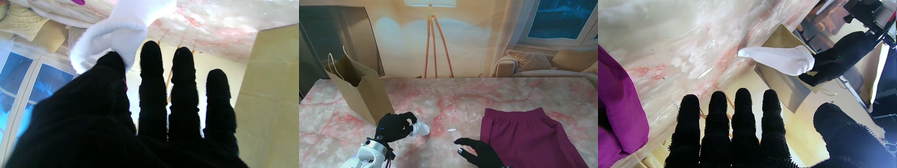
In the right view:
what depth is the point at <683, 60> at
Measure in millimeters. About 177 millimeters from the camera.
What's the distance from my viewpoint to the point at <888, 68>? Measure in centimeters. Approximately 246.9 centimeters.
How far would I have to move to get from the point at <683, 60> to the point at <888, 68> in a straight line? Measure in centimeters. Approximately 372.7 centimeters.
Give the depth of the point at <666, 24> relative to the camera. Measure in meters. That's 0.115 meters.
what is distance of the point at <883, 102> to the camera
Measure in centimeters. Its depth is about 248.8 centimeters.
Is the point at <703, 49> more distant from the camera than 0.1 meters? Yes
